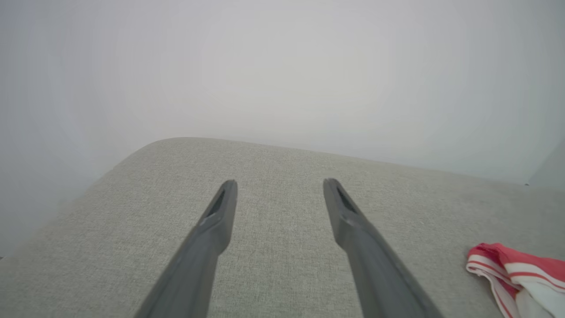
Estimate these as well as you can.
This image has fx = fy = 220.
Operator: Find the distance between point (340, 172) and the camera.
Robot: 356 millimeters
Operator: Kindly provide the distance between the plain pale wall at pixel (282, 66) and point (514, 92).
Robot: 564 millimeters
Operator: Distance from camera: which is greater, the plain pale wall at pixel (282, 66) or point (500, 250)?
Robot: the plain pale wall at pixel (282, 66)
